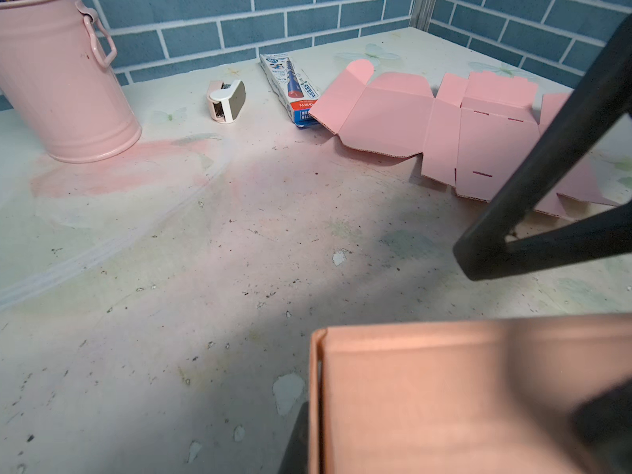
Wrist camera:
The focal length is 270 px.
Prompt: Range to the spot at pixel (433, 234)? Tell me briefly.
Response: Looks like 23.6 cm.

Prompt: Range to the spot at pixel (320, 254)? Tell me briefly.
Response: Looks like 21.8 cm.

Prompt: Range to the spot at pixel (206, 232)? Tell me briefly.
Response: Looks like 23.1 cm.

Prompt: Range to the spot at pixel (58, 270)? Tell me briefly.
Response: Looks like 20.4 cm.

